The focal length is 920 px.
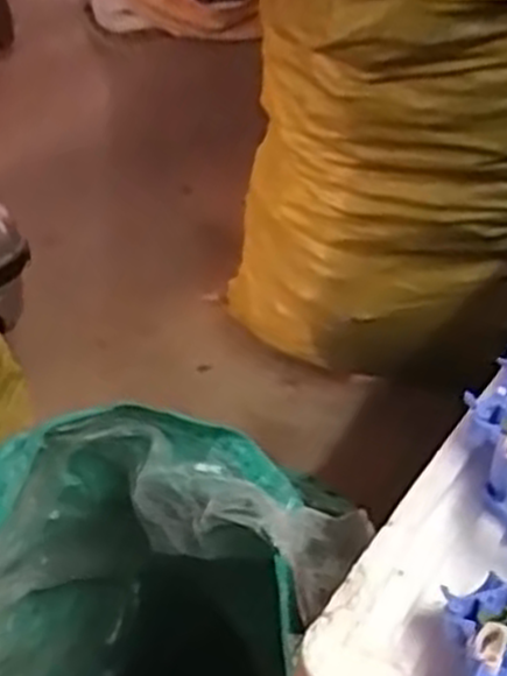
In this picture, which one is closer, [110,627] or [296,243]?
[110,627]

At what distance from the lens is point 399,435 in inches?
55.77

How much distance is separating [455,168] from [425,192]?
0.05m

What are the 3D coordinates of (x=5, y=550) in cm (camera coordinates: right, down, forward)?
(-16.2, 13.8, 57.4)

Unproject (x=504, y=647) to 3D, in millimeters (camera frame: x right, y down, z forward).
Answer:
(91, 112, 325)

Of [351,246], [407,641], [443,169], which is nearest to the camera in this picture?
[407,641]

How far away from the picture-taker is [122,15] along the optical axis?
262.6 centimetres

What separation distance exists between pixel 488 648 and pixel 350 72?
0.93 metres

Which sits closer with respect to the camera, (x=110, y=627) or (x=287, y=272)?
(x=110, y=627)

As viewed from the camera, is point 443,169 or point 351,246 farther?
point 351,246

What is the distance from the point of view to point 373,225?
1285 mm

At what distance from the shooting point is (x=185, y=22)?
7.923ft

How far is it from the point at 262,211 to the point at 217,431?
2.973 ft

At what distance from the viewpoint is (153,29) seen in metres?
2.52

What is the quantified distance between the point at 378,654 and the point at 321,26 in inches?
36.69

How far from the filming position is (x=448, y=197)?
1212 mm

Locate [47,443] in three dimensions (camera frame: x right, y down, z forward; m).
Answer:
(-0.124, 0.063, 0.542)

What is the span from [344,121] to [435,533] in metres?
0.89

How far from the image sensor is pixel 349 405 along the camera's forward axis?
1.44 meters

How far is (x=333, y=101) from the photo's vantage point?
3.960 ft

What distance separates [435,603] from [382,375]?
1039 millimetres

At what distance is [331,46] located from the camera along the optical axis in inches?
45.00

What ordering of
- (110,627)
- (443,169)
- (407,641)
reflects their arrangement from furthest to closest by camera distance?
(443,169) > (110,627) > (407,641)
